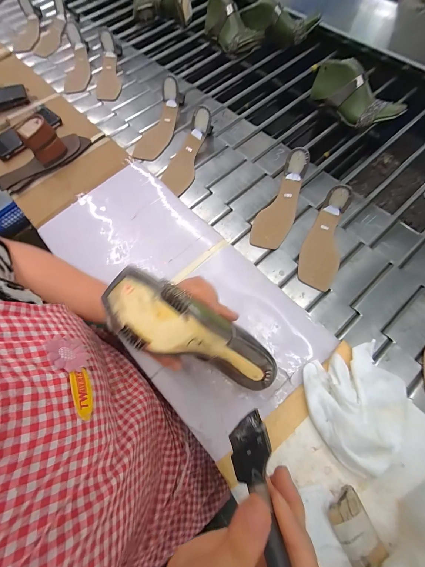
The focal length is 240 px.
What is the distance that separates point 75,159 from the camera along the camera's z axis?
20.92 inches

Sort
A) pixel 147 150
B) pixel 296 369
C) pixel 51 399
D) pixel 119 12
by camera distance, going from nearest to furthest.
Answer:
1. pixel 51 399
2. pixel 296 369
3. pixel 147 150
4. pixel 119 12

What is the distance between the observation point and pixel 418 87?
2.073ft

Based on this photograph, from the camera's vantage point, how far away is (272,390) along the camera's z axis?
33.3 centimetres

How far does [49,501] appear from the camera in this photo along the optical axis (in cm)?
15.8

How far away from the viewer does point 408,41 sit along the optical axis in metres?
0.80

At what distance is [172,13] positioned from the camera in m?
0.79

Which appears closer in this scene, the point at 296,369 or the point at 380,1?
the point at 296,369

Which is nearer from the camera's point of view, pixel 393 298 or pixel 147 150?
pixel 393 298

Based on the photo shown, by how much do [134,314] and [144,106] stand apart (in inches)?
26.60

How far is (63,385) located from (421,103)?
975 millimetres

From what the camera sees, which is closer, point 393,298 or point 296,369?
point 296,369

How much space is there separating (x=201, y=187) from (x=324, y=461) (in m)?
0.53

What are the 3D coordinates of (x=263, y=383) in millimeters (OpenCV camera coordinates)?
(61, 121, 289)

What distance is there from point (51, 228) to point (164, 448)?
0.44 metres

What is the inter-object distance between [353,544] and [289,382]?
169 mm

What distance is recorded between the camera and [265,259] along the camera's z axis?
470 millimetres

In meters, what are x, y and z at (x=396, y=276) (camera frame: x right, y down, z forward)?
(0.347, -0.013, 0.450)

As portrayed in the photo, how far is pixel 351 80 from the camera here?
21.63 inches

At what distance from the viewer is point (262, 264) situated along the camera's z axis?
464 millimetres

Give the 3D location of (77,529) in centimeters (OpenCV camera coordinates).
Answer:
(-9.4, 17.0, 16.5)

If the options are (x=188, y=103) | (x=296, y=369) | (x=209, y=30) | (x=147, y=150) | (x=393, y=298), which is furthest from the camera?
(x=209, y=30)

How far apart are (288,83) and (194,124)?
334 millimetres
